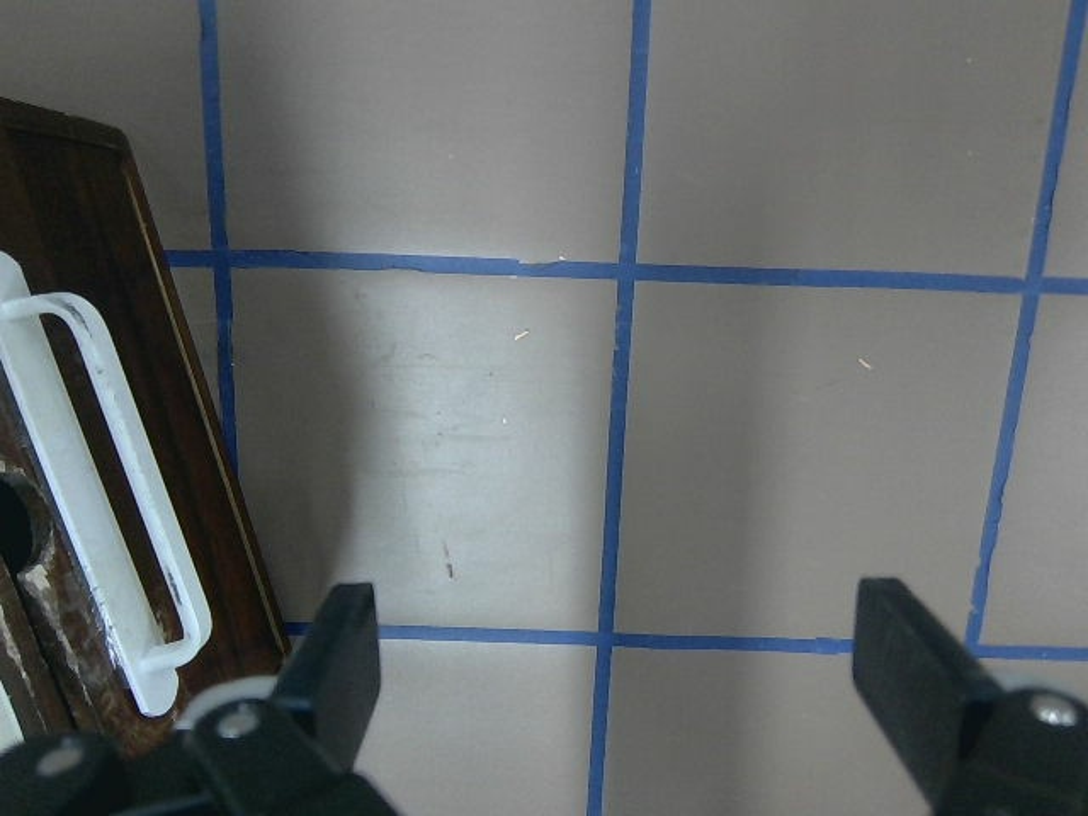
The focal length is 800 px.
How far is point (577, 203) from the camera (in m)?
0.45
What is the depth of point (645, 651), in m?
0.51
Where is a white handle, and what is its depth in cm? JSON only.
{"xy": [148, 662], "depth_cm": 33.4}
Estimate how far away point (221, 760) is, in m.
0.09
